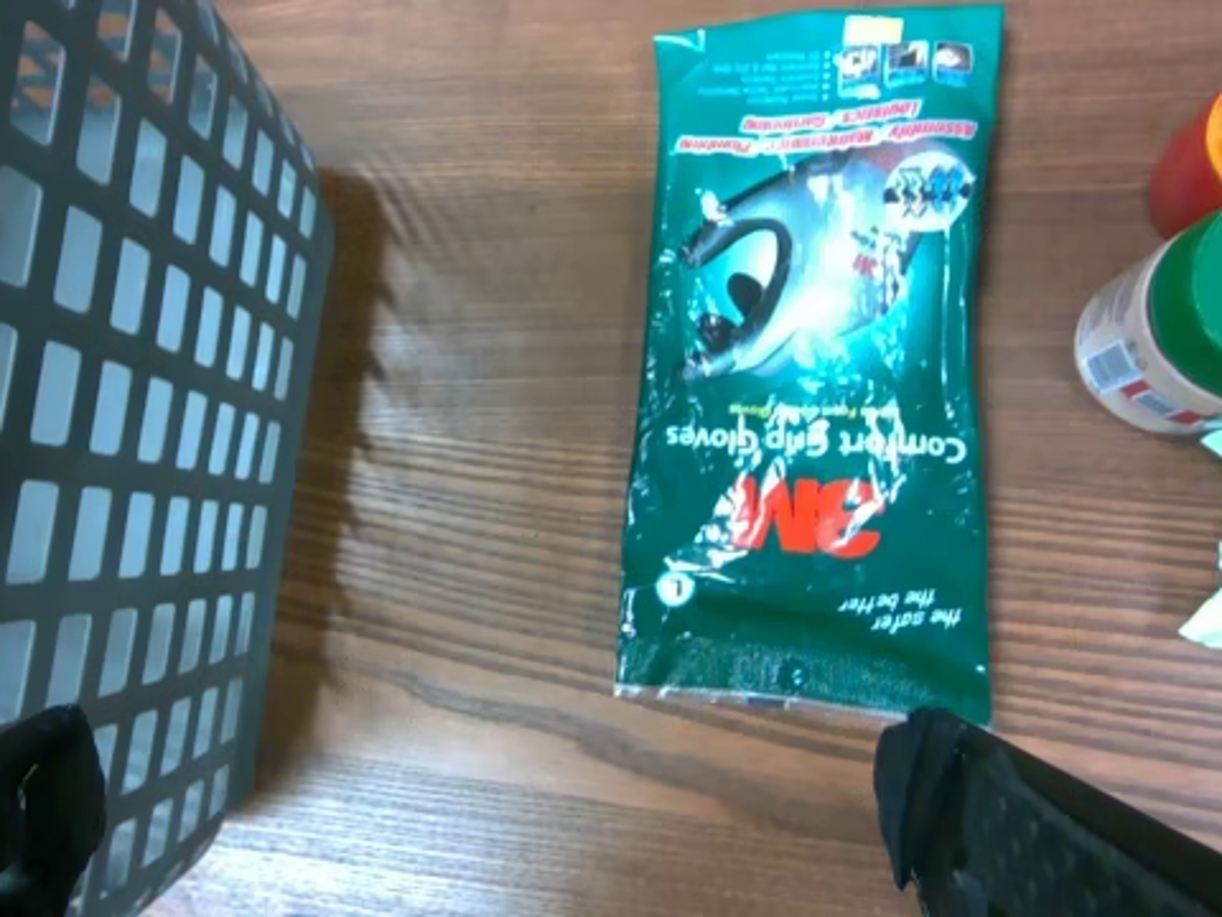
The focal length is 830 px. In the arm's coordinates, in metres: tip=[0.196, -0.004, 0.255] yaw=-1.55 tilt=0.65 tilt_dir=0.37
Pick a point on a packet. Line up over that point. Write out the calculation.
Packet: at (808, 500)
Going straight down, the gripper lands at: (651, 631)
Gap right in the image ≈ 0.063 m
Gap up in the image ≈ 0.053 m
Image right, in the arm's axes = (cos(yaw), sin(yaw)) = (cos(-1.55), sin(-1.55)) = (0.021, -1.000)
Image up, in the arm's axes = (-sin(yaw), cos(yaw)) = (1.000, 0.021)
Move = gap right × image right + gap up × image up = 0.063 × (0.021, -1.000) + 0.053 × (1.000, 0.021) = (0.054, -0.062) m
New position = tip + move = (0.196, -0.004) + (0.054, -0.062) = (0.250, -0.066) m
Distance to move = √(0.054² + (-0.062)²) = 0.082 m
Lined up before the move (within 0.02 m)? 0.082 ≥ 0.02, so no
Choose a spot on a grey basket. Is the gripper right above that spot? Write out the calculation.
Grey basket: at (3, 334)
Going straight down, the gripper lands at: (651, 631)
Gap right in the image ≈ -0.136 m
Gap up in the image ≈ 0.077 m
Image right, in the arm's axes = (cos(yaw), sin(yaw)) = (cos(-1.55), sin(-1.55)) = (0.021, -1.000)
Image up, in the arm's axes = (-sin(yaw), cos(yaw)) = (1.000, 0.021)
Move = gap right × image right + gap up × image up = -0.136 × (0.021, -1.000) + 0.077 × (1.000, 0.021) = (0.074, 0.138) m
New position = tip + move = (0.196, -0.004) + (0.074, 0.138) = (0.270, 0.134) m
Distance to move = √(0.074² + 0.138²) = 0.157 m
Lined up (within 0.02 m)? 0.157 ≥ 0.02, so no
